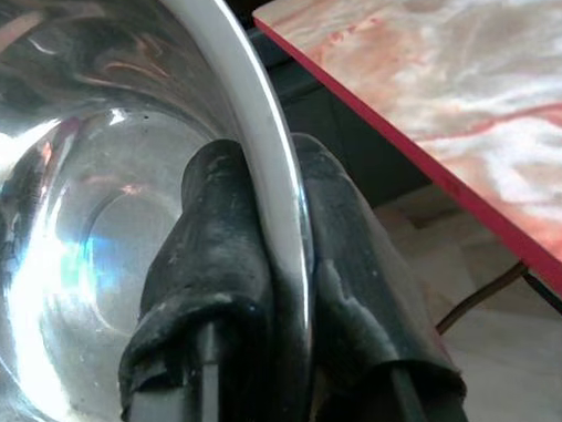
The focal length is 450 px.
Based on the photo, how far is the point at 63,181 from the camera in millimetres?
136

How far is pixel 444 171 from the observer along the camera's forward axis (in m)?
0.25

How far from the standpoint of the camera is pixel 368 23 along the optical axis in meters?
0.49

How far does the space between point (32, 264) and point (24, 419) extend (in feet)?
0.15

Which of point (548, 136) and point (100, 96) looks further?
point (548, 136)

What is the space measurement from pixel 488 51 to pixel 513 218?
18.9 centimetres

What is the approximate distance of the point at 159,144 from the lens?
0.400 feet

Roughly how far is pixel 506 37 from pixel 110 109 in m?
0.33

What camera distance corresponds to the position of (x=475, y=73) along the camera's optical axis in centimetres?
32.3

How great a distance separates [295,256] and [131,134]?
85 mm

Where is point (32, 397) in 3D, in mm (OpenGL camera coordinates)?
(-74, -55, -129)

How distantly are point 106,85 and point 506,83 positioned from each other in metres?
0.27

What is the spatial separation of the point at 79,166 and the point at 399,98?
255 mm

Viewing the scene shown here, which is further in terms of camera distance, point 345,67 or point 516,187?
point 345,67

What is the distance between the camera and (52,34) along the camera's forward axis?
0.373ft

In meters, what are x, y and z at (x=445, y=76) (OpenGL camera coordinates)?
(0.118, 0.097, -0.334)

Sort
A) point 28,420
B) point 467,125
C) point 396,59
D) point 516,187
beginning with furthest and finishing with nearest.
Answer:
1. point 396,59
2. point 467,125
3. point 516,187
4. point 28,420

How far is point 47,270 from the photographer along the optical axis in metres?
0.14

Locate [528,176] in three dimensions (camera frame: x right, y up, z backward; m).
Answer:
(0.119, 0.017, -0.224)

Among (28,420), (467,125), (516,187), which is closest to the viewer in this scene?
(28,420)

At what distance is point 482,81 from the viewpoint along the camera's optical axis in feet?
1.02

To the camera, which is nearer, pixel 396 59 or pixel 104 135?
pixel 104 135

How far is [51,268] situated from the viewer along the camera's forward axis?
137mm
